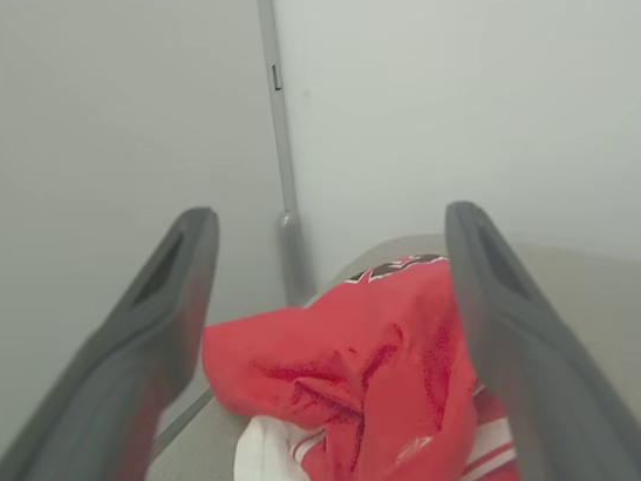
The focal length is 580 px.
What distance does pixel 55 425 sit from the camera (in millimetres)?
68

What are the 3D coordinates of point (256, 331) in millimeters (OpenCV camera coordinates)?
(-40, 56, 368)

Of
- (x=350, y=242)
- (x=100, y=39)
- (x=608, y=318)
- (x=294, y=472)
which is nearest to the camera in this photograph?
(x=294, y=472)

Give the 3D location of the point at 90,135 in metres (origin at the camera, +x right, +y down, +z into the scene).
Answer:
(-0.228, -0.105, 0.578)

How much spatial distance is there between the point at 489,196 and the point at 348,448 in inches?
19.98

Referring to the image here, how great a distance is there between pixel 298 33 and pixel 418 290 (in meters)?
0.56

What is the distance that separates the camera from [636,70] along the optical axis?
0.56m

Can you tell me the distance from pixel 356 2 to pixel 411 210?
28.9cm

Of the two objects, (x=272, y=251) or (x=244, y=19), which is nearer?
(x=244, y=19)

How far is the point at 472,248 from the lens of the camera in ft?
0.29

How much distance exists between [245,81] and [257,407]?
0.53 metres

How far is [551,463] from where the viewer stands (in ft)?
0.21

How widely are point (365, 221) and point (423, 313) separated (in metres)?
0.57

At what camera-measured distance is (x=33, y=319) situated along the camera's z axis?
570 mm

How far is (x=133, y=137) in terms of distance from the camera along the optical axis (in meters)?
0.62

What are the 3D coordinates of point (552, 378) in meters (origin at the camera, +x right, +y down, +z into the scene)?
(0.027, 0.016, 0.068)

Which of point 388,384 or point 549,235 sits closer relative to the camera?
point 388,384

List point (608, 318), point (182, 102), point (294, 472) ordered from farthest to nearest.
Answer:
point (182, 102) → point (608, 318) → point (294, 472)

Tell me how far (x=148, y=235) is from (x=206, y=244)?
597mm

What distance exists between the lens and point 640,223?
2.080 ft

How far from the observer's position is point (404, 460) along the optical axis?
0.25 m

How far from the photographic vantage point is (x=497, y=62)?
64.2cm

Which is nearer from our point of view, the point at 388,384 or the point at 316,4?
the point at 388,384
